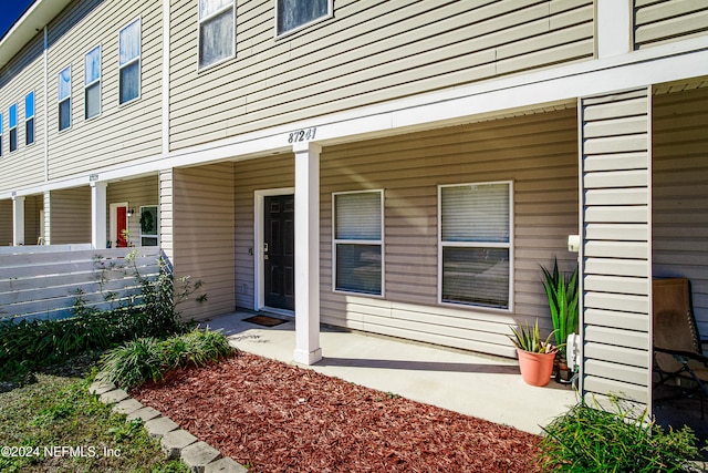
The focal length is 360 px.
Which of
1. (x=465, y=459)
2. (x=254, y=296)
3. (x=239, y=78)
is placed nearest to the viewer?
(x=465, y=459)

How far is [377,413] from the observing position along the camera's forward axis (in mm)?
3004

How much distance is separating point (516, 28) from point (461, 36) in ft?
1.50

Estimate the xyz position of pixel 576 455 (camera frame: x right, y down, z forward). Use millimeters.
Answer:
(1314, 1291, 2123)

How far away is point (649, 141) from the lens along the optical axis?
241 centimetres

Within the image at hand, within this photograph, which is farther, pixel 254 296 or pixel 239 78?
pixel 254 296

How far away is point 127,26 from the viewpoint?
679 centimetres

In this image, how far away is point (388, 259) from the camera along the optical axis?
5.00 meters

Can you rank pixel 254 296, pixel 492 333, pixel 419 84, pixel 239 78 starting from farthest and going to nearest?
pixel 254 296 > pixel 239 78 > pixel 492 333 > pixel 419 84

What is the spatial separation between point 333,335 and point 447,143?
3079 mm

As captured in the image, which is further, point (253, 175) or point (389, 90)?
point (253, 175)

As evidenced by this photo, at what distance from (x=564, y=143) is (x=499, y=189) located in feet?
2.60

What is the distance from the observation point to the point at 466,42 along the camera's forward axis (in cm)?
322

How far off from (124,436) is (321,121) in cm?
340

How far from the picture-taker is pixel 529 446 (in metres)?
2.52

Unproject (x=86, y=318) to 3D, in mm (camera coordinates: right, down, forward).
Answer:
(-3735, 1145, 5035)

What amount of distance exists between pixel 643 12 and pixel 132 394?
515 cm

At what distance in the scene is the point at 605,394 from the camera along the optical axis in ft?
8.28

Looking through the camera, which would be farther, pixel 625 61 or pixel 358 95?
pixel 358 95

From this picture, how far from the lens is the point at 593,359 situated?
2.59 metres

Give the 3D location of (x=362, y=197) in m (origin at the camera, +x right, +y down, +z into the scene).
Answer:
(0.12, -0.57, 5.32)

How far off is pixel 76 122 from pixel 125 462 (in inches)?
332

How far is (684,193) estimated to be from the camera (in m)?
3.26
